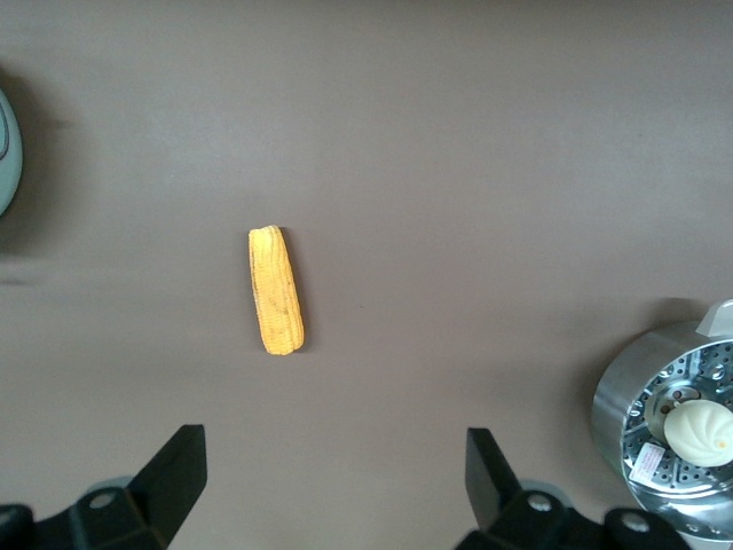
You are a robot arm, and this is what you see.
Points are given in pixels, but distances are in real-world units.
A straight line from pixel column 126, row 532 to pixel column 243, row 337 would be 49.4 cm long.
The distance between the lens and pixel column 530, row 300 is 54.5 cm.
The photo places pixel column 363, row 455 at a depth of 58.9 cm.
